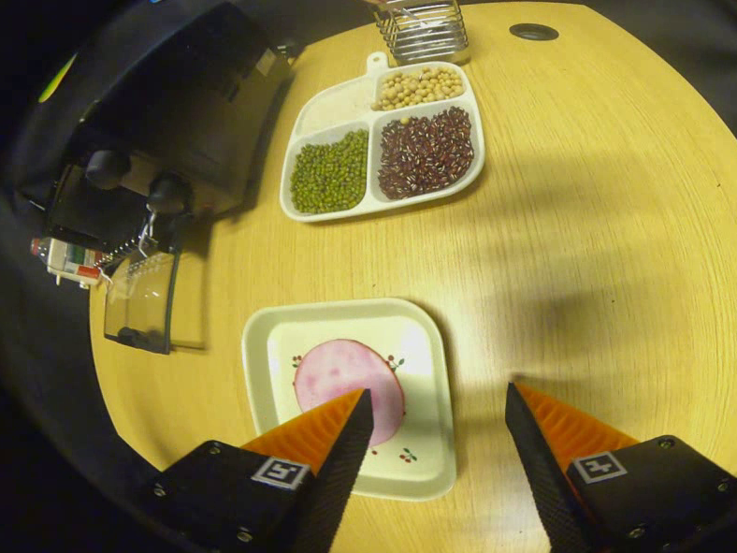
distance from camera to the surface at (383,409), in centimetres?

It's about 16.5 cm away.

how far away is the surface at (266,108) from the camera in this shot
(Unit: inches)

I'd estimate 10.2 in.

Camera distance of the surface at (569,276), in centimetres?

13.9 cm, roughly.

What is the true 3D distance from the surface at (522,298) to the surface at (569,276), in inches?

roughly 1.2 in

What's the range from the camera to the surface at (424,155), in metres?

0.182 m, roughly.

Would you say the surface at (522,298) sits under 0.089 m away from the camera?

No.

